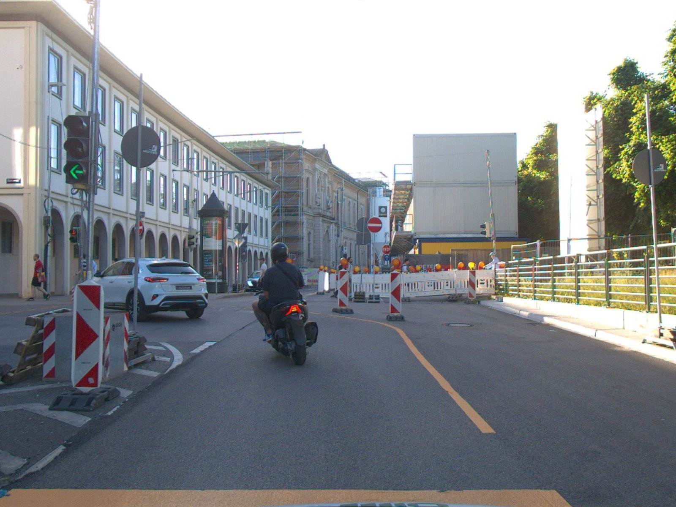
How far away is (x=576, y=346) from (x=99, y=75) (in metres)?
8.70

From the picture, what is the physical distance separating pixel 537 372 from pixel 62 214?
2672 centimetres

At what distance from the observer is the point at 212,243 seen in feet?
124

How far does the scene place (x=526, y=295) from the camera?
76.3 ft

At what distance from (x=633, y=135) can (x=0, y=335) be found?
22732mm

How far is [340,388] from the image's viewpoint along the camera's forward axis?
8070mm

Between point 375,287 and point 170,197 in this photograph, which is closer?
point 375,287

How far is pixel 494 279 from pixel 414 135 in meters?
15.1

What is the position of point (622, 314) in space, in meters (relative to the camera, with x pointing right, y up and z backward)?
(5.87, -1.21, -13.89)

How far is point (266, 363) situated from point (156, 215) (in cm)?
3658

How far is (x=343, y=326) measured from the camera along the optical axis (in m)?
15.6

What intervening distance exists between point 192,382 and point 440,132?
1316 inches

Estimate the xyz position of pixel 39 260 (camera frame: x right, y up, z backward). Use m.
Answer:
(-11.90, -0.27, -27.54)

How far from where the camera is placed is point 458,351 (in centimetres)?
1126

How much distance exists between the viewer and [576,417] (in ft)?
21.5

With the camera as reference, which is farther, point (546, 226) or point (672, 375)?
point (546, 226)

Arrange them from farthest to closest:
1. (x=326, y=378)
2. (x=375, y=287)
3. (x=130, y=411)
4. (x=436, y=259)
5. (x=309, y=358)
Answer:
1. (x=436, y=259)
2. (x=375, y=287)
3. (x=309, y=358)
4. (x=326, y=378)
5. (x=130, y=411)

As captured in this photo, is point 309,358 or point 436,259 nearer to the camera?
point 309,358

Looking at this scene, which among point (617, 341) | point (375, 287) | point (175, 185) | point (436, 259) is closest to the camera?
point (617, 341)

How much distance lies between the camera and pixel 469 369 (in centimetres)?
937

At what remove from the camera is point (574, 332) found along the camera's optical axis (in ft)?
46.9

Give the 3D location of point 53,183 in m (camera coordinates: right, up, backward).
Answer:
(-12.38, 2.89, -30.07)

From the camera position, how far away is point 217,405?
708cm
